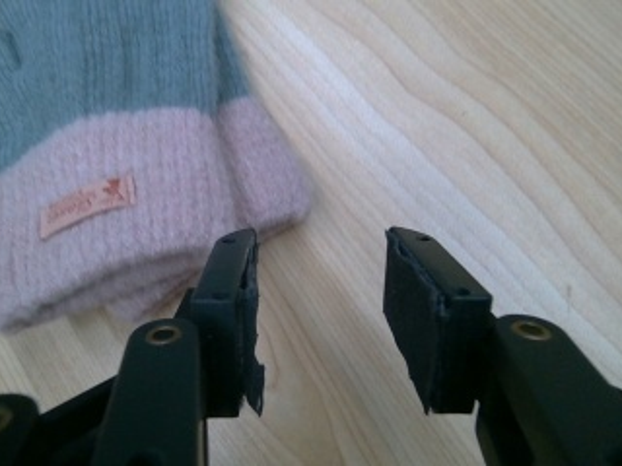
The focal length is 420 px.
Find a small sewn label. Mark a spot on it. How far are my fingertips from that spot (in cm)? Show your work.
Where the fingertips would meet: pixel (320, 257), depth ≈ 11.2 cm
Small sewn label: pixel (107, 195), depth ≈ 12.2 cm
Forward = object depth − fingertip depth = 12.2 − 11.2 = 1.0 cm
Right of the fingertips ≈ -6.1 cm
Down from the fingertips ≈ -1.7 cm
Straight-line distance = √(forward² + right² + down²) = √(1.0² + (-6.1)² + (-1.7)²) = 6.4 cm
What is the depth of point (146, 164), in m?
0.13
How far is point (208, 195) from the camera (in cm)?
12.4
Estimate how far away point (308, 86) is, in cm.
17.1
